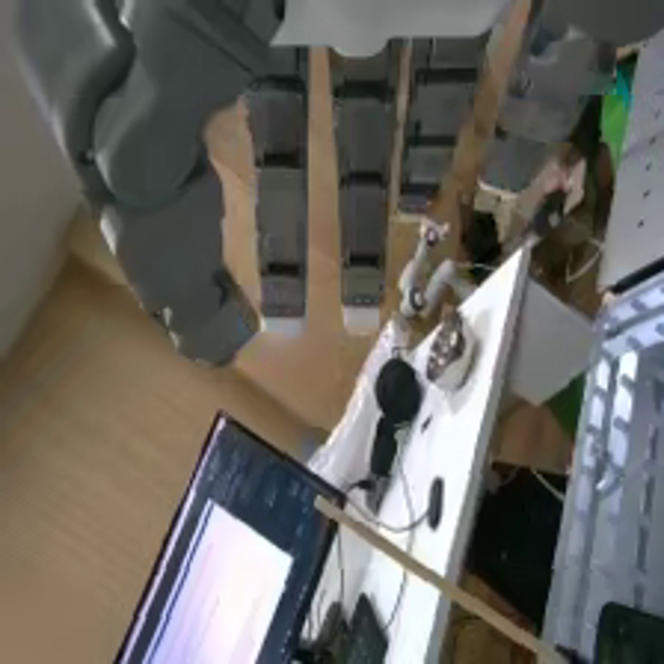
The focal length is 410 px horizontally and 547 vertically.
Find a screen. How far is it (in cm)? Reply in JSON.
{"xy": [223, 570], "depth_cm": 85.3}
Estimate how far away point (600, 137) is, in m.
1.921
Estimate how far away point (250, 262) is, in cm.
257.0
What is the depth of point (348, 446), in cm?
96.6
